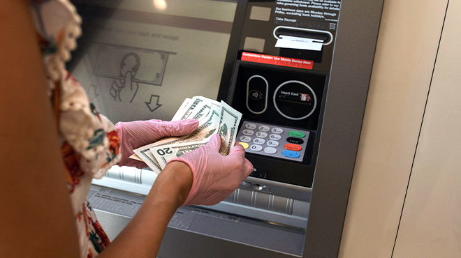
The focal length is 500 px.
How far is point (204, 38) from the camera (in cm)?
82.4
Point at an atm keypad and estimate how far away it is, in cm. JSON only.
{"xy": [273, 140], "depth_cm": 73.9}
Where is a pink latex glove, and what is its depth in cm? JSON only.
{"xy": [214, 172], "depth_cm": 62.9}
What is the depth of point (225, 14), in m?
0.83
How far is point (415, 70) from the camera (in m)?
0.61
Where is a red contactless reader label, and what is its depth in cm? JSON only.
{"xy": [277, 61], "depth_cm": 75.3}
